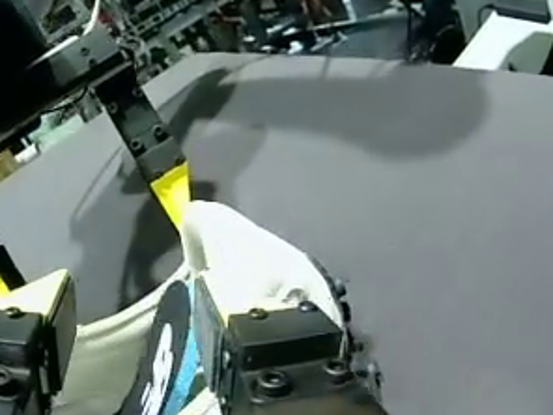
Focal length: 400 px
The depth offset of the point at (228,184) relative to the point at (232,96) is -173 mm.
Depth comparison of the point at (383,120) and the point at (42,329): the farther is the point at (383,120).
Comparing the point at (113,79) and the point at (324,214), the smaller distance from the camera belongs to the point at (113,79).
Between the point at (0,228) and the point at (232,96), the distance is 418 mm.
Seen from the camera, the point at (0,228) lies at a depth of 512 mm.
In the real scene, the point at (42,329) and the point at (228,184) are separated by 305 mm, point to point.
